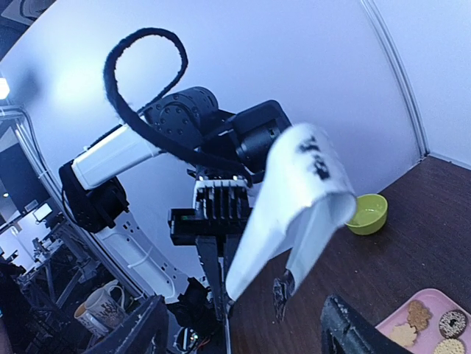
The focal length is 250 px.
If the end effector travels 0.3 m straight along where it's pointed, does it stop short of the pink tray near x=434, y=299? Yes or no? No.
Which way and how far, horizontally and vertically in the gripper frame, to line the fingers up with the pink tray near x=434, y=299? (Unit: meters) It's 0.315 m right and 0.211 m down.
